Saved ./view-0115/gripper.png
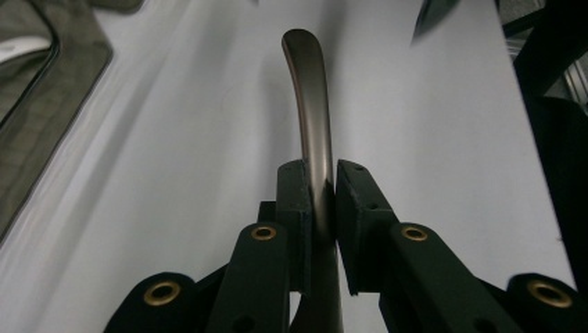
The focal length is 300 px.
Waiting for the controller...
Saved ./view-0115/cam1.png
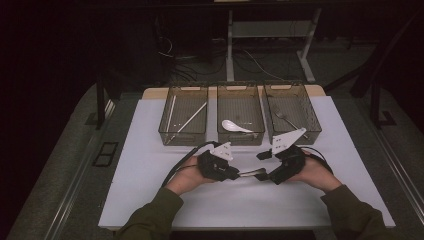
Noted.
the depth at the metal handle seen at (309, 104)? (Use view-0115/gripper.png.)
Looks like 111 mm.
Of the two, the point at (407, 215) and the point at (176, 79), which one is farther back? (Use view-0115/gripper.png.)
The point at (176, 79) is more distant.
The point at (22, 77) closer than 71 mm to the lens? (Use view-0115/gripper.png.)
no
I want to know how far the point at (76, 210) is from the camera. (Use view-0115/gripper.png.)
Somewhere near 143 mm.
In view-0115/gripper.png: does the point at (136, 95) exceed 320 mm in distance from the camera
no
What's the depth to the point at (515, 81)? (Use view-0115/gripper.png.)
Close to 202 mm.
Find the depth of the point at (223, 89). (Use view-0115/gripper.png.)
182 mm.
